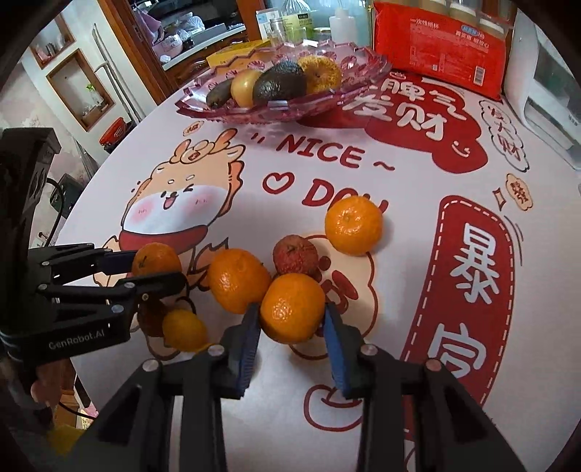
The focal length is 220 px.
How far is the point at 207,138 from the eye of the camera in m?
0.27

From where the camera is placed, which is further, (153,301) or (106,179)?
(106,179)

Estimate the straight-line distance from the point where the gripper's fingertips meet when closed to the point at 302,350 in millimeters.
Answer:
34

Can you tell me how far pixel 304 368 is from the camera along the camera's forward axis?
0.438ft

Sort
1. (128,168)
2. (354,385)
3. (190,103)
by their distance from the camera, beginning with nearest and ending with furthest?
1. (354,385)
2. (190,103)
3. (128,168)

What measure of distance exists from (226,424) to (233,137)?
0.31 m

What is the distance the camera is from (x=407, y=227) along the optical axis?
161 mm

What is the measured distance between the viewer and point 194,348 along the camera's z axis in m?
0.13

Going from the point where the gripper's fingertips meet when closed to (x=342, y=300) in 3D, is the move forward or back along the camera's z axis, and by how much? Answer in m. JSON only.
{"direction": "forward", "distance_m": 0.019}

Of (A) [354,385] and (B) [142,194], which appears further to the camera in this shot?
(B) [142,194]

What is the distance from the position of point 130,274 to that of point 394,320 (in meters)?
0.24

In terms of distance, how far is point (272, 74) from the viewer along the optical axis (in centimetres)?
18.2

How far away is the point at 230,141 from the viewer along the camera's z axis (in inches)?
9.83

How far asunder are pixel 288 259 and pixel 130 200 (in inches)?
10.43

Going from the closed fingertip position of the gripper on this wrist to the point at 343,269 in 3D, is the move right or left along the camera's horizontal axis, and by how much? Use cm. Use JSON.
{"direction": "right", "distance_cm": 3.7}

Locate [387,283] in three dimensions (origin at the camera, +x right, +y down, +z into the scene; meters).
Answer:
(0.068, 0.024, 0.147)

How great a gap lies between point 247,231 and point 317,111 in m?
0.14

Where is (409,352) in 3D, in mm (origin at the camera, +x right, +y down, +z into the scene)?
(80, 69, 124)

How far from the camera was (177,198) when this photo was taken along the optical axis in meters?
0.22

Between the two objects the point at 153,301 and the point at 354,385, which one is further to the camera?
the point at 153,301

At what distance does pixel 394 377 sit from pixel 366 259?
105 mm

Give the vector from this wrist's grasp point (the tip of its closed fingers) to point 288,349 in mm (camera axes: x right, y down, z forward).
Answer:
(-3, 31, 12)

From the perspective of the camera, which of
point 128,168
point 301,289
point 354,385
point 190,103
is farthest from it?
point 128,168

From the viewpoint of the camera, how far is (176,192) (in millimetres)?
229

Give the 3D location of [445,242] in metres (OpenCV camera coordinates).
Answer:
(0.125, -0.006, 0.149)

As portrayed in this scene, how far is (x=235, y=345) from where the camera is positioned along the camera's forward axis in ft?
0.27

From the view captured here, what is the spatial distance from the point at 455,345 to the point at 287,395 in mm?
125
